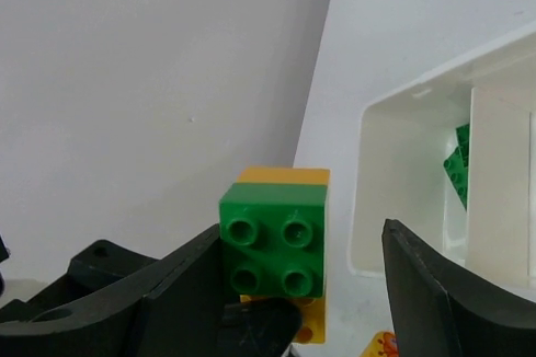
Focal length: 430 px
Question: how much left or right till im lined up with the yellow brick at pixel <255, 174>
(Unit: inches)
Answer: Left 0.7 inches

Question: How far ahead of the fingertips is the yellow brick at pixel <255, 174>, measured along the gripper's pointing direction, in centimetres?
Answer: Approx. 1.8 centimetres

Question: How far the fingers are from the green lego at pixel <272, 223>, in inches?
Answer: Approx. 0.9 inches

